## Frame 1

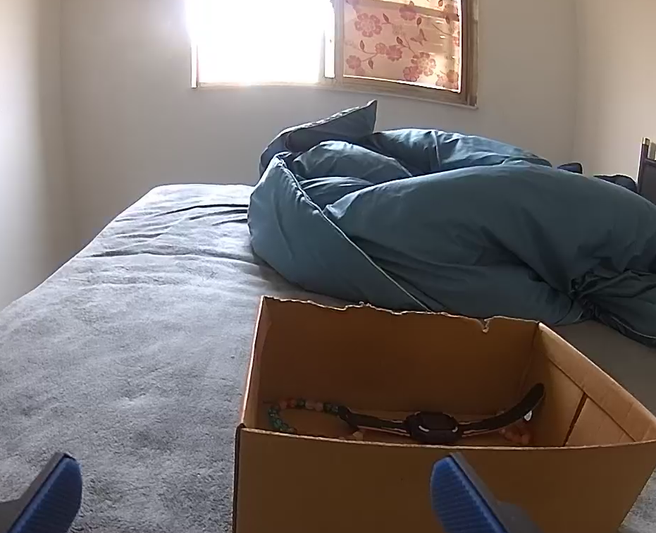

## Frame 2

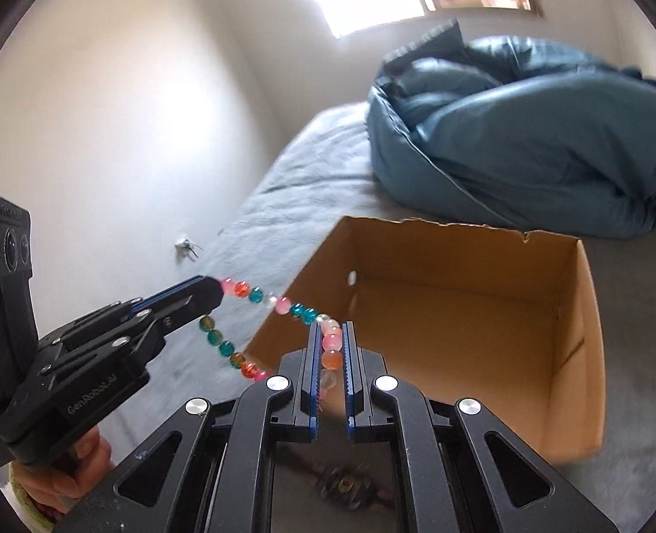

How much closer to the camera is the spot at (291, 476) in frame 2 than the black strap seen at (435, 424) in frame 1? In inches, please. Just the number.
7.5
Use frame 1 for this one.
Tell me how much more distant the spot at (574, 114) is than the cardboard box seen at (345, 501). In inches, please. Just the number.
71.4
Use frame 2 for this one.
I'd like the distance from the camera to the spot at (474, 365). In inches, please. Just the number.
8.8
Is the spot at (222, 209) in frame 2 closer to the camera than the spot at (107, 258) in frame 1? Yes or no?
No.
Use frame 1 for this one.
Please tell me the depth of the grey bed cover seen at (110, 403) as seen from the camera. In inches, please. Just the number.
13.9
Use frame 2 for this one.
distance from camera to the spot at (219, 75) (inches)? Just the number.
48.2
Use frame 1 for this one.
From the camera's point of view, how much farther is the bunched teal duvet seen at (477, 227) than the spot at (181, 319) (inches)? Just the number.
5.3
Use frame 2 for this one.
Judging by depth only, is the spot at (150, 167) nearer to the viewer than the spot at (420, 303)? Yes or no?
No.
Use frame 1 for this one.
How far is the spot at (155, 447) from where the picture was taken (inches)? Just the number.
12.1
